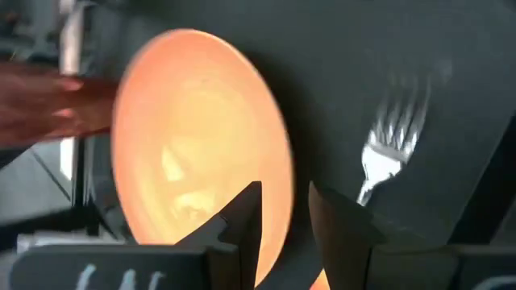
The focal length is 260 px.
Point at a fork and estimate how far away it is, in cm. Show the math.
Position in the image: (393, 137)
Endpoints: (368, 201), (416, 76)
Apparent span = √((416 − 368)² + (201 − 76)²) = 134 px
Actual span ≈ 8.4 cm
Distance = focal length × actual span ÷ apparent span = 260 × 8.4 ÷ 134 = 16.3 cm
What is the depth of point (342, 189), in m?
0.19
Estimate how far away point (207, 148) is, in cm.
26.2
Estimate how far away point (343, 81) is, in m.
0.18
